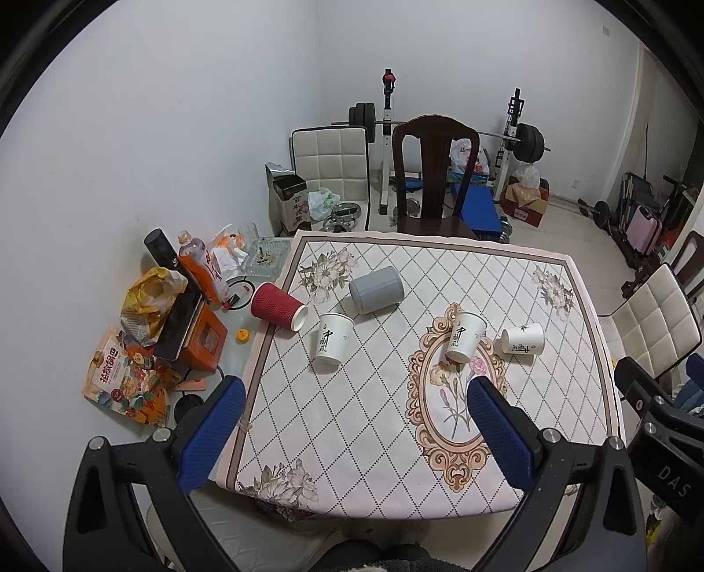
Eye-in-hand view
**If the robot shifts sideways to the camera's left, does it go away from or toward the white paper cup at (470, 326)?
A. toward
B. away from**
B

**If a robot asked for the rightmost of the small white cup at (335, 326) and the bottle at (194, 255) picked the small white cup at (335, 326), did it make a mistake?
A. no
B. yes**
A

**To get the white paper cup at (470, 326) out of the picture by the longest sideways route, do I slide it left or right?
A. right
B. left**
B

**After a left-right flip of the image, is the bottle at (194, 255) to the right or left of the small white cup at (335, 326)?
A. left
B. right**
B

